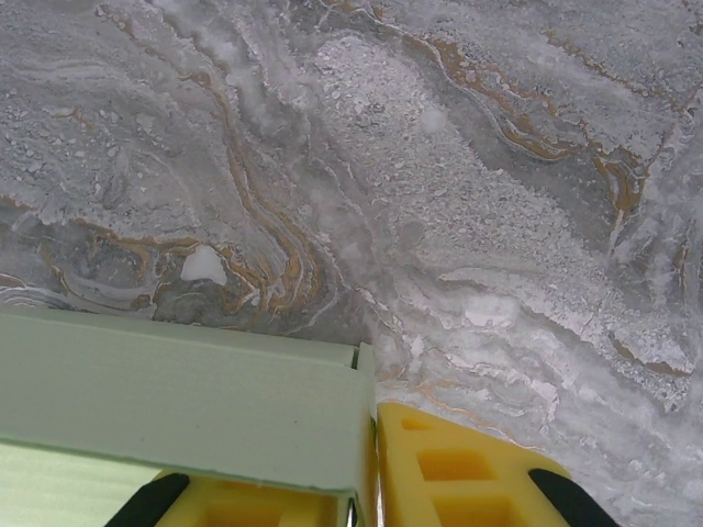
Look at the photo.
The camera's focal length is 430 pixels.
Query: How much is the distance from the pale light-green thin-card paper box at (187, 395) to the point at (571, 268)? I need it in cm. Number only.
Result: 17.7
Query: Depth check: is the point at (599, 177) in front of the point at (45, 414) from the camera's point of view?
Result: No
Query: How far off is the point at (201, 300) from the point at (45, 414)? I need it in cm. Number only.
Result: 12.8
